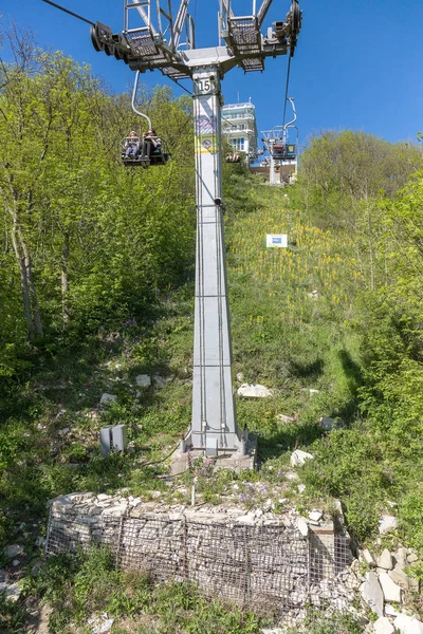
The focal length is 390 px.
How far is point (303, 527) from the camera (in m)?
4.67
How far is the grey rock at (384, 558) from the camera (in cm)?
487.1
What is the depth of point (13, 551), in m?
5.12
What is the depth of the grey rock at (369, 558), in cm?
487.9
